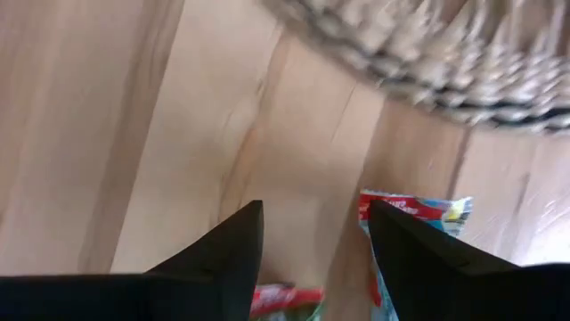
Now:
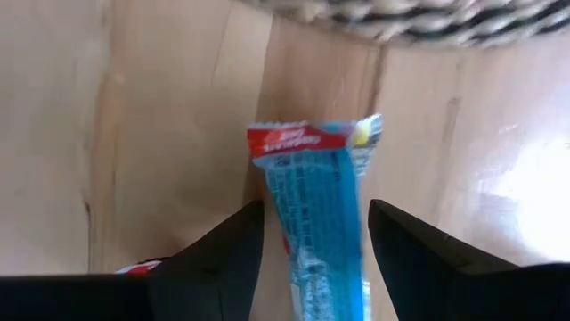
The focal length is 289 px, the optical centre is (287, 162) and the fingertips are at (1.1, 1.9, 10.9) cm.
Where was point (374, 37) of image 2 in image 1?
[465, 120]
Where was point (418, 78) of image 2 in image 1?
[496, 156]
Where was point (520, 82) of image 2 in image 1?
out of view
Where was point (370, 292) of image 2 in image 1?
out of view
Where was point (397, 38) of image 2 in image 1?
[483, 123]
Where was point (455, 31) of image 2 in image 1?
[531, 122]
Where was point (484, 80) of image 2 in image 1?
[554, 163]
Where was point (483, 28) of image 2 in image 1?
[554, 121]
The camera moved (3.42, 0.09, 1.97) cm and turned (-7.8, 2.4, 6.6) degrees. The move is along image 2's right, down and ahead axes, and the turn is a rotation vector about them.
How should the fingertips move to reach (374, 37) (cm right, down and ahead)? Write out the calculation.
Match in image 1: (465, 120)
Lens distortion: small
With the camera's turn undone = (465, 120) rotated by (7.8, -2.4, -6.6) degrees = (446, 60)
Shift in x = 446 - 374 = 72 px
Pixels from centre = 446 - 287 = 159 px
Depth = (focal length * move right - pixels from centre * move ahead) / shift = (289 * 3.42 - 159 * 1.97) / 72 = (988.38 - 313.23) / 72 = 675.15 / 72 = 9.4 cm
Right of the camera = (x - centre x) * depth / focal length = (374 - 287) * 9.4 / 289 = 2.8 cm
Down from the camera = (y - centre y) * depth / focal length = (37 - 162) * 9.4 / 289 = -4.1 cm
Offset = (right, down, depth) - fingertips = (2.8, -4.1, 9.4) - (1.1, 1.9, 10.9) = (1.7, -6.0, -1.5) cm
Between the fingers? no
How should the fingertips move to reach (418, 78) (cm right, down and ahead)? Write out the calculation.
Match in image 1: (496, 156)
Lens distortion: small
With the camera's turn undone = (496, 156) rotated by (7.8, -2.4, -6.6) degrees = (477, 94)
Shift in x = 477 - 418 = 59 px
Pixels from centre = 477 - 287 = 190 px
Depth = (focal length * move right - pixels from centre * move ahead) / shift = (289 * 3.42 - 190 * 1.97) / 59 = (988.38 - 374.3) / 59 = 614.08 / 59 = 10.4 cm
Right of the camera = (x - centre x) * depth / focal length = (418 - 287) * 10.4 / 289 = 4.7 cm
Down from the camera = (y - centre y) * depth / focal length = (78 - 162) * 10.4 / 289 = -3.0 cm
Offset = (right, down, depth) - fingertips = (4.7, -3.0, 10.4) - (1.1, 1.9, 10.9) = (3.6, -4.9, -0.5) cm
Between the fingers? no
